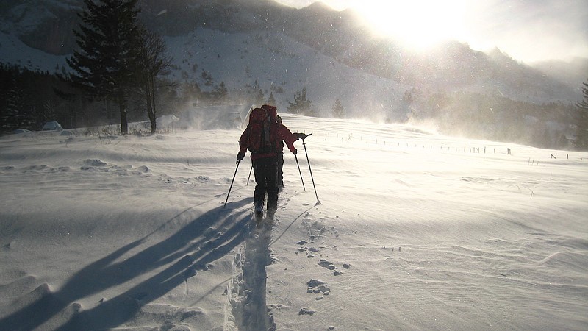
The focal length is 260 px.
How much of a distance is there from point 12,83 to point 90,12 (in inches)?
1402

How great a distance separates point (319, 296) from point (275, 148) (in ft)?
8.21

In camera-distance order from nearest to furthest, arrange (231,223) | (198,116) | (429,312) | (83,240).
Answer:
(429,312), (83,240), (231,223), (198,116)

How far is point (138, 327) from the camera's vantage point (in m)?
1.87

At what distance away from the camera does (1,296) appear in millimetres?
2078

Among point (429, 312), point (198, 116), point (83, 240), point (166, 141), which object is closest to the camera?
point (429, 312)

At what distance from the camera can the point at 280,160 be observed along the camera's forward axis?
517cm

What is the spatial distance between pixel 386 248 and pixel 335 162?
5545mm

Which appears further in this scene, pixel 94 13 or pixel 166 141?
pixel 94 13

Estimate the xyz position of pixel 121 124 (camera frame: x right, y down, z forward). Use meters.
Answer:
(-11.81, -2.79, 17.89)

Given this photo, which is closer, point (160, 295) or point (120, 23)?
point (160, 295)

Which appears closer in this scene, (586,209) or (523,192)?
(586,209)

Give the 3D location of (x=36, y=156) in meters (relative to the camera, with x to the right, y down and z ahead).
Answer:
(-7.16, -0.26, 7.26)

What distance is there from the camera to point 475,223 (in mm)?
3809

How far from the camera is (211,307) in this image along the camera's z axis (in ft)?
6.90

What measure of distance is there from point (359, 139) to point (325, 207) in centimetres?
1409

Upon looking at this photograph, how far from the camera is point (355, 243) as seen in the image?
3.19 meters

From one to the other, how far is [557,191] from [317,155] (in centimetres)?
640

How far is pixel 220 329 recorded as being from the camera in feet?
6.23

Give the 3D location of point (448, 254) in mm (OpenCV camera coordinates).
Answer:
(1754, 1012, 2961)

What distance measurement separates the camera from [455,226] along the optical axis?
373 centimetres

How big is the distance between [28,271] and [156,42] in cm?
2060

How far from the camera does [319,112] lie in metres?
71.4
